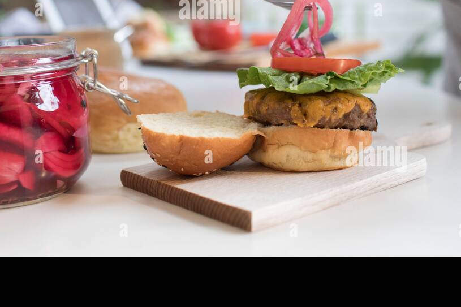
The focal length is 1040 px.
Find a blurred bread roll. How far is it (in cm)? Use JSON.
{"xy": [120, 122], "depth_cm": 87.6}
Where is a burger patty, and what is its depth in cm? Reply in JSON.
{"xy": [312, 109], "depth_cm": 73.9}
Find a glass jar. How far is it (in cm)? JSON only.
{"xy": [2, 119], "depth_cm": 69.4}
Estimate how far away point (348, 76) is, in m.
0.74
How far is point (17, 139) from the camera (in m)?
0.69
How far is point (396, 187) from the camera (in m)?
0.75
